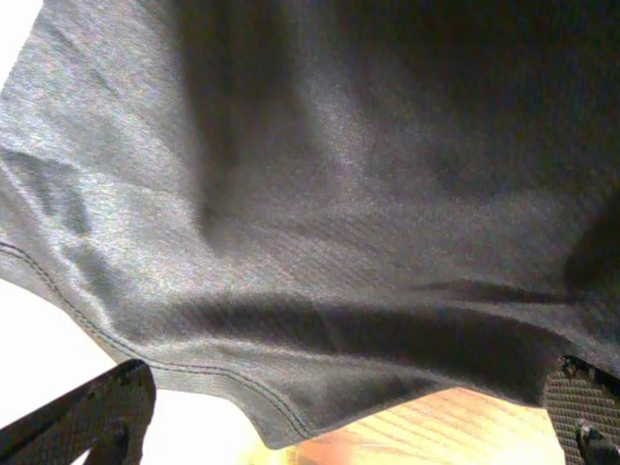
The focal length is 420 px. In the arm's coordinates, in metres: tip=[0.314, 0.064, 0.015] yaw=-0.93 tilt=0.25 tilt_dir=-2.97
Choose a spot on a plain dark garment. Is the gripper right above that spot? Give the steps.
Plain dark garment: pixel (351, 202)
Spot straight below the gripper: (360, 289)
Offset right in the image ≈ -0.003 m
Offset up in the image ≈ 0.028 m
Image right, in the arm's axes = (cos(yaw), sin(yaw)) = (cos(-0.93), sin(-0.93)) = (0.598, -0.802)
Image up, in the arm's axes = (-sin(yaw), cos(yaw)) = (0.802, 0.598)
Move = offset right * image right + offset up * image up = -0.003 * (0.598, -0.802) + 0.028 * (0.802, 0.598) = (0.021, 0.019) m
Target = tip + move = (0.314, 0.064) + (0.021, 0.019) = (0.335, 0.083) m
Length of the move = sqrt(0.021^2 + 0.019^2) = 0.028 m
Lined up (within 0.02 m)? 0.028 >= 0.02, so no
